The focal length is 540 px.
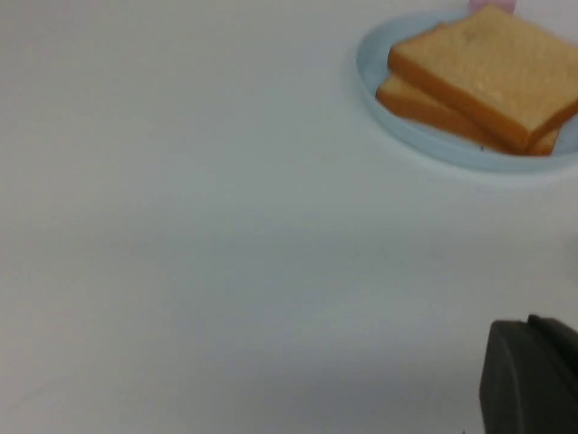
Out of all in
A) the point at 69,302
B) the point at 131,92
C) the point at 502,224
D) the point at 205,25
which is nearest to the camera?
the point at 69,302

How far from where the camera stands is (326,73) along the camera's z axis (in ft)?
1.29

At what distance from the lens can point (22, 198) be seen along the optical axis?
0.29m

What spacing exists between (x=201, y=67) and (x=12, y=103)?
0.12m

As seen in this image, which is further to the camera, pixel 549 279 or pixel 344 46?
pixel 344 46

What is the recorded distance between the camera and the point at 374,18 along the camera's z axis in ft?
1.50

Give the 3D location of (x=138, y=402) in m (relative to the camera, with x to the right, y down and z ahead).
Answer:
(-0.059, 0.073, 0.217)

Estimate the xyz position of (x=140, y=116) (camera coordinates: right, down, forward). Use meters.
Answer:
(-0.092, -0.063, 0.344)

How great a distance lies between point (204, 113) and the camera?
35.1cm

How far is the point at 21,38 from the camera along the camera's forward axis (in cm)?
39.8

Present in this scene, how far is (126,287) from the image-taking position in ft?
0.84

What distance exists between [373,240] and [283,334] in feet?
0.24

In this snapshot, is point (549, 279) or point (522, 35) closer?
point (549, 279)

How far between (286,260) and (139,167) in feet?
0.34

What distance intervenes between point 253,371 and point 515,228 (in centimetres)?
16.6

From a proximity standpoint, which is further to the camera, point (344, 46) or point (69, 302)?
point (344, 46)

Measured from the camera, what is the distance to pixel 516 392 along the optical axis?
0.09 meters

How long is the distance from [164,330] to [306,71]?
8.90 inches

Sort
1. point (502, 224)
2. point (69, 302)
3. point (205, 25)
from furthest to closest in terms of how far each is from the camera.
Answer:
point (205, 25), point (502, 224), point (69, 302)

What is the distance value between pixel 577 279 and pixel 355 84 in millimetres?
196

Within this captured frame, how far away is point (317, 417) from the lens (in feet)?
0.71

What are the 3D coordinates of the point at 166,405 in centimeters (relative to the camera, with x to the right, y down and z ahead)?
(-4.8, 7.4, 21.7)

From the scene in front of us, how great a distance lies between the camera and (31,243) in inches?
10.69
